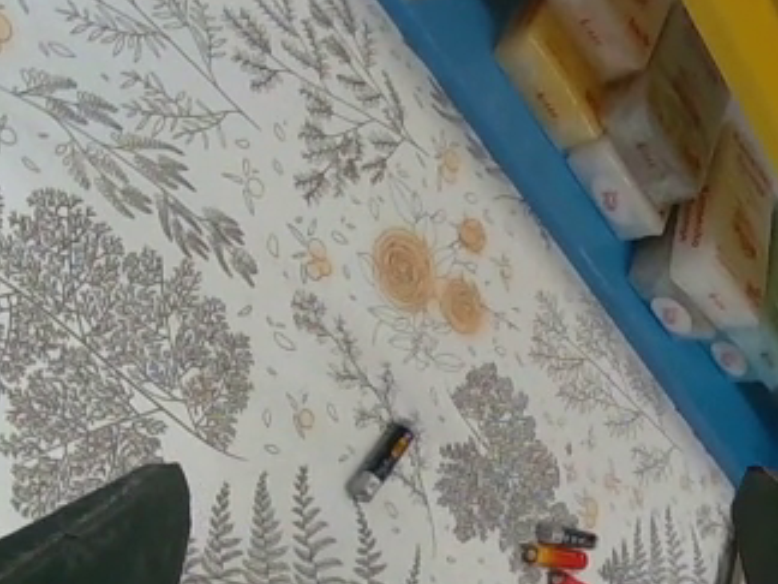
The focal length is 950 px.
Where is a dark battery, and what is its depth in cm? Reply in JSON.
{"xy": [397, 441], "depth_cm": 40.5}
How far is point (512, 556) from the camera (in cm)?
46.5
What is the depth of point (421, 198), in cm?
44.9
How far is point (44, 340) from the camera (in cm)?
30.3
